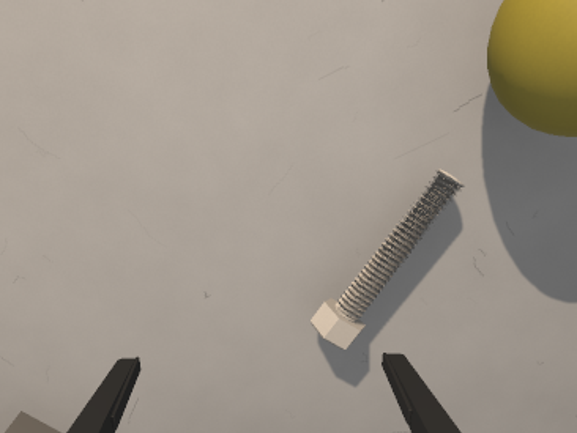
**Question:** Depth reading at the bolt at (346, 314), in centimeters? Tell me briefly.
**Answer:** The bolt at (346, 314) has a depth from the camera of 18.4 centimeters.

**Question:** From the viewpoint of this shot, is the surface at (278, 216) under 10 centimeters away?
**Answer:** no

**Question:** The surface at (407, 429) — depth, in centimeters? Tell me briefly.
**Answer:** The camera sees the surface at (407, 429) at a depth of 21.9 centimeters.

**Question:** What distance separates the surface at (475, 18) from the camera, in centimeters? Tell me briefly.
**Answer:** The surface at (475, 18) sits 17.2 centimeters from the camera.

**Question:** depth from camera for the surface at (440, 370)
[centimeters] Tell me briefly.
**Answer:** Looking through the camera, the surface at (440, 370) is about 21.1 centimeters away.

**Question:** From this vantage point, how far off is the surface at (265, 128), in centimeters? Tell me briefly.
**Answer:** The distance from the camera to the surface at (265, 128) is 17.6 centimeters.

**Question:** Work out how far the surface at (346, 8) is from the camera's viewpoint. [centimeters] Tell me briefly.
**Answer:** Relative to the camera, the surface at (346, 8) sits at a depth of 16.7 centimeters.

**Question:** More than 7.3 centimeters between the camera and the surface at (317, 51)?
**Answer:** yes

